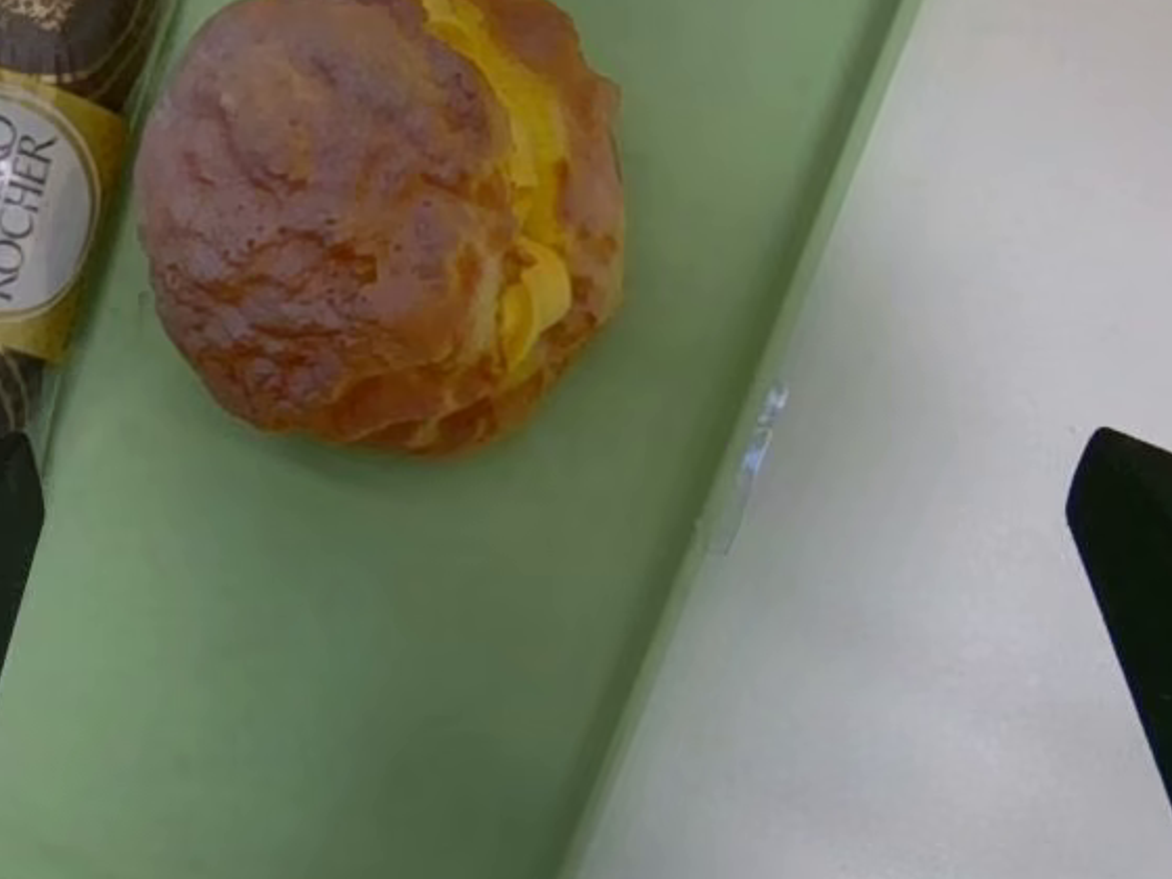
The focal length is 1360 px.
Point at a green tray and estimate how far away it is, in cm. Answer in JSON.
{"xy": [333, 647], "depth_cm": 23.8}
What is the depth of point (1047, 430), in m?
0.22
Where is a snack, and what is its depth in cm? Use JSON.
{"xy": [381, 197], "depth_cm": 18.3}
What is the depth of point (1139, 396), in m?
0.22
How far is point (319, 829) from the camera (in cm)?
23.7
